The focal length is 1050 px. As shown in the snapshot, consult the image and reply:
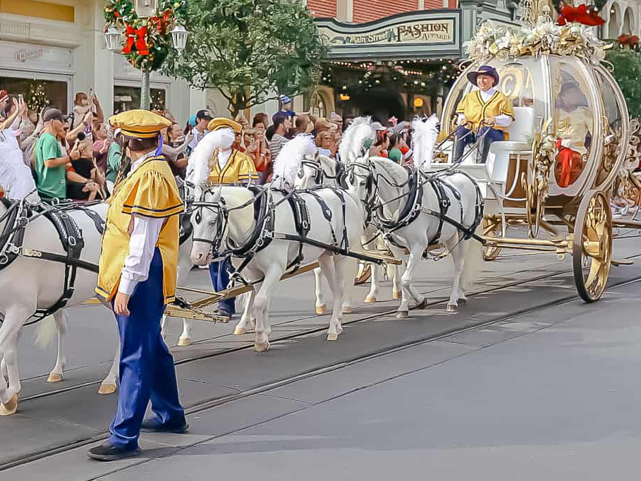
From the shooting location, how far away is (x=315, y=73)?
73.6ft

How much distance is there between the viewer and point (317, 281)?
11.4 meters

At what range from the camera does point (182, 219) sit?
8.78m

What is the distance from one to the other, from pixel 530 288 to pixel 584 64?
2.81 meters

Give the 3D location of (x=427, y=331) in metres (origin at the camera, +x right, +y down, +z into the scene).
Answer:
(1.01, 0.85, 10.02)

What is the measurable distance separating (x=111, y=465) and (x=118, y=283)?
1.03 m

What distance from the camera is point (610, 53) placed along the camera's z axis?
34.7 meters

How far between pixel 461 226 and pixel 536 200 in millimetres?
1303

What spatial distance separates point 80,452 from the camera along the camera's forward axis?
246 inches

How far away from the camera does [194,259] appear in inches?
324

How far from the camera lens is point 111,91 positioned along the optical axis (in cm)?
2185

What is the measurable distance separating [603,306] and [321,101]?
17.7 m

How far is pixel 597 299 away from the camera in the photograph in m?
11.9

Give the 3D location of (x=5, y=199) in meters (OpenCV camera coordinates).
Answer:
(-2.21, -0.29, 7.32)

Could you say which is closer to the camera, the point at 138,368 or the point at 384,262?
the point at 138,368

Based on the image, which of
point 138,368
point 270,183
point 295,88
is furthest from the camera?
point 295,88

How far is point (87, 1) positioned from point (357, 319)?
13.2m

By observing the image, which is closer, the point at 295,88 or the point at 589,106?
the point at 589,106

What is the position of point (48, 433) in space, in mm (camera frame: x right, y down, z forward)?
(-1690, 1195, 6570)

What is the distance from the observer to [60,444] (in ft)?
20.8

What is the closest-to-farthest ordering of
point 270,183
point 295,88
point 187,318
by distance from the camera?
1. point 187,318
2. point 270,183
3. point 295,88

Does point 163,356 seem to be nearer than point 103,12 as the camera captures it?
Yes

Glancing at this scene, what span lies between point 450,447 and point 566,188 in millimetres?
6471
